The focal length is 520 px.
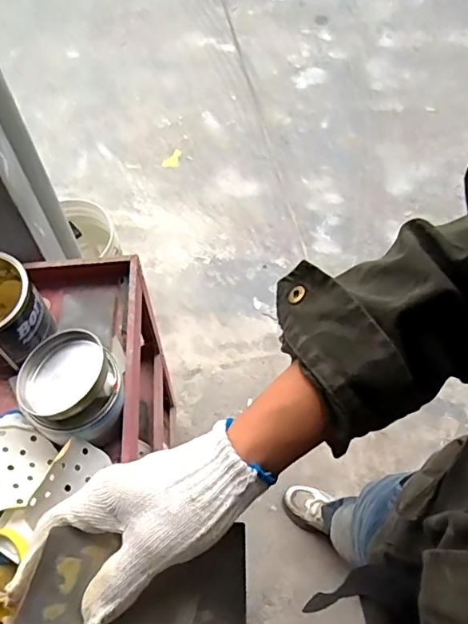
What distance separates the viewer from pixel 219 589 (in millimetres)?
314

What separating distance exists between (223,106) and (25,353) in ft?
5.573

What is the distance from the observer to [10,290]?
0.901 m

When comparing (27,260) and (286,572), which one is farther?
(286,572)

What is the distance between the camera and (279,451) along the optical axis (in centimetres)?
31.1

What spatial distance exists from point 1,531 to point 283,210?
1505 millimetres

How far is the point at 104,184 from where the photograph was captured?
6.602 ft

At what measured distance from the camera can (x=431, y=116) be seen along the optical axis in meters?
2.130

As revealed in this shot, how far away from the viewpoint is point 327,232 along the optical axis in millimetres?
1872

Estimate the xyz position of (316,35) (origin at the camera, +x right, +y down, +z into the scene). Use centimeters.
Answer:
(34.4, -117.9, 239.3)

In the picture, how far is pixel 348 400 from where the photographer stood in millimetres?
324

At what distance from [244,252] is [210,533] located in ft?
5.204

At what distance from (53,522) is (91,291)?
27.27 inches

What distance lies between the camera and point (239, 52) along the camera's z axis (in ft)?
7.727

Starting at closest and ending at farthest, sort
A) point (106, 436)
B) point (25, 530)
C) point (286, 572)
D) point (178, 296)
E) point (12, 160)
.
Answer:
point (25, 530) < point (106, 436) < point (12, 160) < point (286, 572) < point (178, 296)

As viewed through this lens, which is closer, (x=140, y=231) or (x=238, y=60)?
(x=140, y=231)

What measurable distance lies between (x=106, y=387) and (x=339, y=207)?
1.398 meters

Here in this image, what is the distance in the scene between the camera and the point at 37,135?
2.196m

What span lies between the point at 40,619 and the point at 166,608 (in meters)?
0.074

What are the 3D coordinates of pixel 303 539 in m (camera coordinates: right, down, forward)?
(0.177, 0.587, 1.311)

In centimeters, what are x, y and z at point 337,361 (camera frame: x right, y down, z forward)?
(6.2, 3.1, 32.4)

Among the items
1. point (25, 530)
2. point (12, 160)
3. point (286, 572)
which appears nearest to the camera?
point (25, 530)

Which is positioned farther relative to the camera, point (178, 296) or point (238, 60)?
point (238, 60)
